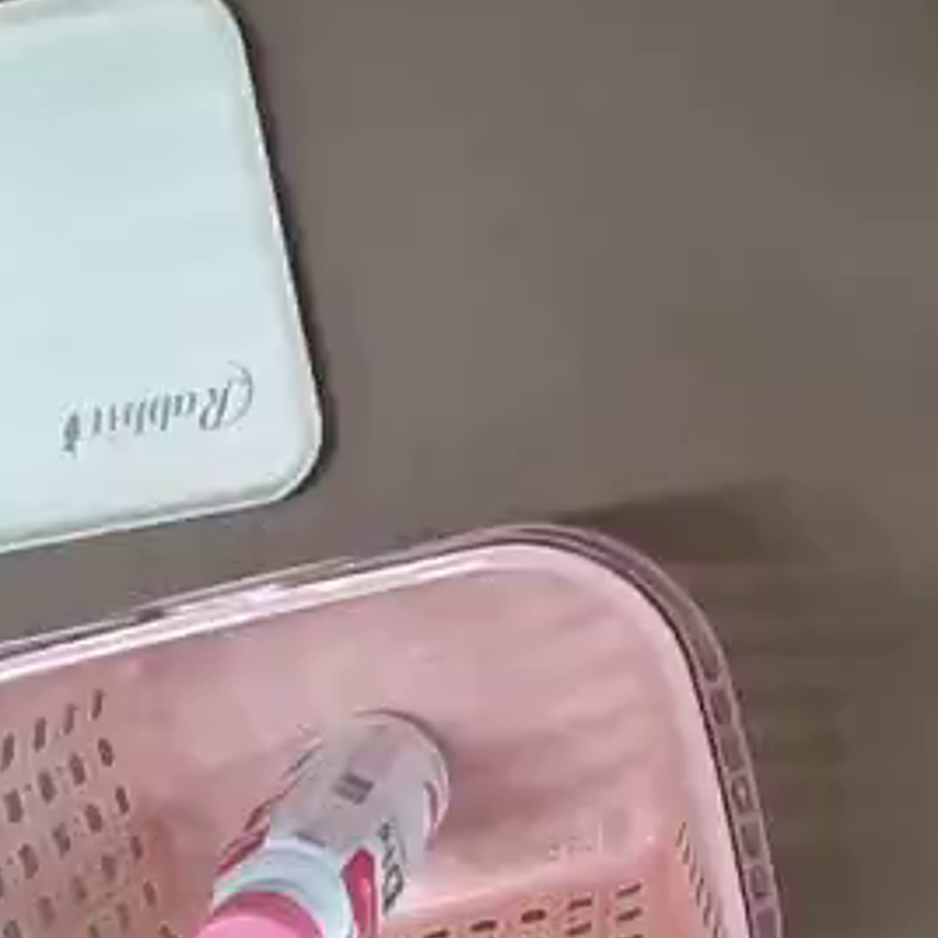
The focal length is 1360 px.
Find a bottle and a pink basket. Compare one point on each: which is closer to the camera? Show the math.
Bottle: pixel (320, 866), depth ≈ 44.4 cm
Pink basket: pixel (40, 803), depth ≈ 53.4 cm
Depths: 44.4 < 53.4
Answer: bottle
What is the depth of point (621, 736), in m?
0.604
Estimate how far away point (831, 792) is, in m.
0.611
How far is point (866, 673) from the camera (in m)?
0.603
